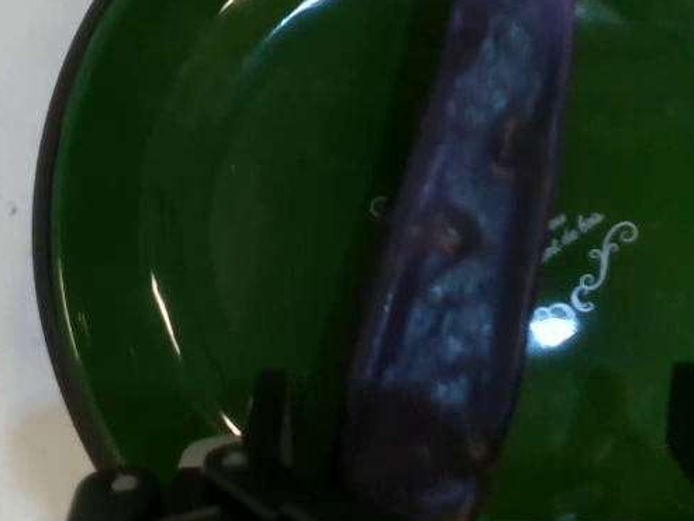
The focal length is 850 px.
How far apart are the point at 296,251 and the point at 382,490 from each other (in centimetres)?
6.9

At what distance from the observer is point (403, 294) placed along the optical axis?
191 millimetres

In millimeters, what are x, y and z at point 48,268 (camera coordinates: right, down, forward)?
(-70, 2, 199)

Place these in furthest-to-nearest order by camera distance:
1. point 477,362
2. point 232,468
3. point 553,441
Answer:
point 553,441 > point 477,362 > point 232,468

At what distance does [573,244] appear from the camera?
22.9 centimetres

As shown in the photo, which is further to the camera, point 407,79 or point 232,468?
point 407,79

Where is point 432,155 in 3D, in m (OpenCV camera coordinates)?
(0.020, -0.024, 0.196)

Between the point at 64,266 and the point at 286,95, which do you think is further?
the point at 286,95

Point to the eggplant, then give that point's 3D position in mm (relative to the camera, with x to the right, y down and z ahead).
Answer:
(466, 272), at (27, 3, 191)

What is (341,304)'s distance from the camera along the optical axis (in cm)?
22.5

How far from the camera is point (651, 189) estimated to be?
0.23 meters

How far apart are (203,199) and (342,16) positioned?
2.52 inches

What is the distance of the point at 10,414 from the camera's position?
22.4 centimetres

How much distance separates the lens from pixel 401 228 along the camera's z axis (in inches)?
7.64

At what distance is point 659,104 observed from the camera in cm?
23.4

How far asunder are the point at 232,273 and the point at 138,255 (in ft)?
0.08

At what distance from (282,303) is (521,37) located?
89 millimetres

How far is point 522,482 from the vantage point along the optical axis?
0.22 metres
